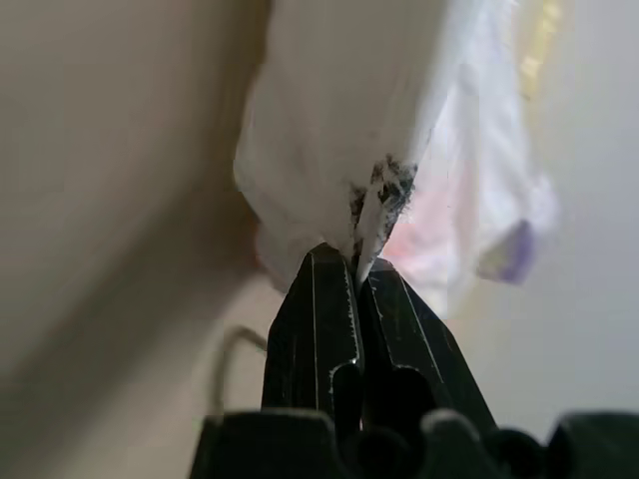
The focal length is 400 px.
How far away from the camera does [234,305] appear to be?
6.14 inches

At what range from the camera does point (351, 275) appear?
7.5 cm

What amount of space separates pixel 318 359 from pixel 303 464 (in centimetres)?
1.6

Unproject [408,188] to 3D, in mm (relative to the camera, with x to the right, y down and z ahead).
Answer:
(16, -8, 66)

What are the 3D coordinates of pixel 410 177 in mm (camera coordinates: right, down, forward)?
(16, -10, 65)

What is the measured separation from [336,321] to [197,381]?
106mm

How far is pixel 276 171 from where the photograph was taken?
101mm

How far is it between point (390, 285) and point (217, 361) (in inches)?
4.25

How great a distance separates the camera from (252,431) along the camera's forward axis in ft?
0.153

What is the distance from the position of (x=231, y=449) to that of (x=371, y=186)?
0.149 feet

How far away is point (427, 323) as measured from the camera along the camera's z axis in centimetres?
6.6

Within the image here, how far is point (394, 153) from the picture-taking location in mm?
65

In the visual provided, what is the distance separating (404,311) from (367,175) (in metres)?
0.025

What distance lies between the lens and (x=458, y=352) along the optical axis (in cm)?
6.3

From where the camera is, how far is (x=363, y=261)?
7.3cm

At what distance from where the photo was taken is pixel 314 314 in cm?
6.5

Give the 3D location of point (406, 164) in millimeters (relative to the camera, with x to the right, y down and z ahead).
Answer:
(15, -12, 64)
